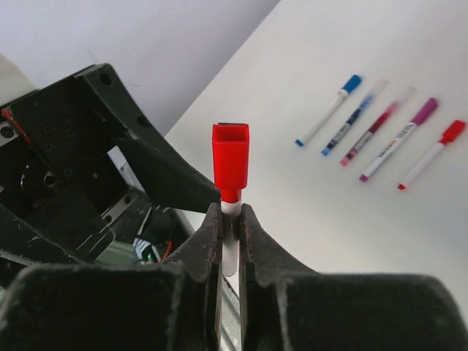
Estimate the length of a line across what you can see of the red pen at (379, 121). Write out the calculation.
Actual size ≈ 14.7 cm
Endpoints: (341, 163), (412, 88)
Size in pixels = √((412 - 341)² + (163 - 88)²) = 103 px
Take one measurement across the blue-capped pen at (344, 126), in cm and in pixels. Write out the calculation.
Actual size ≈ 14.8 cm
Endpoints: (322, 154), (384, 80)
Size in pixels = √((384 - 322)² + (154 - 80)²) = 97 px
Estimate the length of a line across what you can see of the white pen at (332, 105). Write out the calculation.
Actual size ≈ 14.5 cm
Endpoints: (298, 145), (359, 76)
Size in pixels = √((359 - 298)² + (145 - 76)²) = 92 px
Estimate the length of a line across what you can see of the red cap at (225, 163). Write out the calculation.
Actual size ≈ 1.3 cm
Endpoints: (213, 163), (248, 163)
Size in pixels = 248 - 213 = 35 px
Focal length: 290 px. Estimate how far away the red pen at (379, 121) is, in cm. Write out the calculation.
Depth = focal length × actual size / size in pixels = 290 × 14.7 / 103 = 41.4 cm
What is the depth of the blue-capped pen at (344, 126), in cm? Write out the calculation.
Depth = focal length × actual size / size in pixels = 290 × 14.8 / 97 = 44.2 cm
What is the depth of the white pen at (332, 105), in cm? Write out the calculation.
Depth = focal length × actual size / size in pixels = 290 × 14.5 / 92 = 45.7 cm
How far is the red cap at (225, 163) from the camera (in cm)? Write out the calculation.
Depth = focal length × actual size / size in pixels = 290 × 1.3 / 35 = 10.8 cm
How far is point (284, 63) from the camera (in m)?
0.584
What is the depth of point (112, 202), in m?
0.202
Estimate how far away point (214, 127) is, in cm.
10.3
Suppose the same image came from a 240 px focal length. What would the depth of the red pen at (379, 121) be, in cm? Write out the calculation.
Depth = focal length × actual size / size in pixels = 240 × 14.7 / 103 = 34.3 cm
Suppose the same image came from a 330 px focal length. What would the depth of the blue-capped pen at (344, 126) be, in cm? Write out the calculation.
Depth = focal length × actual size / size in pixels = 330 × 14.8 / 97 = 50.4 cm
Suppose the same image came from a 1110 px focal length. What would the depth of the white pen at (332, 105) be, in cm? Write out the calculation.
Depth = focal length × actual size / size in pixels = 1110 × 14.5 / 92 = 174.9 cm
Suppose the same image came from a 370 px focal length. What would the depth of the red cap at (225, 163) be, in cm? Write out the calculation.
Depth = focal length × actual size / size in pixels = 370 × 1.3 / 35 = 13.7 cm
